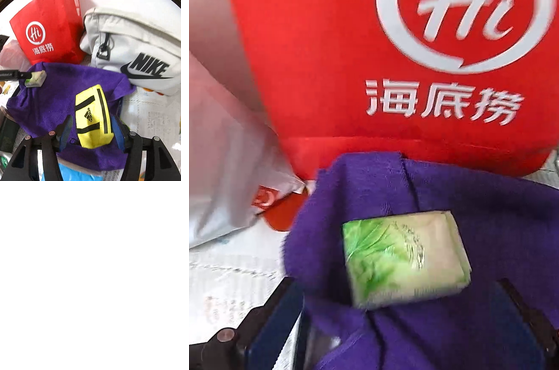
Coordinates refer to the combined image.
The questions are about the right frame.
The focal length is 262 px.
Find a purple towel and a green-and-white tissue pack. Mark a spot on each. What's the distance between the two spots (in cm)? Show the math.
Purple towel: at (443, 340), depth ≈ 16.1 cm
Green-and-white tissue pack: at (407, 257), depth ≈ 15.4 cm
Gap across the image ≈ 6.6 cm
Depth gap = 16.1 - 15.4 = 0.7 cm
Distance = sqrt(gap across the image^2 + depth gap^2) = sqrt(6.6^2 + 0.7^2) = 6.6 cm
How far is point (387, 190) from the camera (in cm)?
18.6
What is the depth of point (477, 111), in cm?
15.2
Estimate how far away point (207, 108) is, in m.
0.122
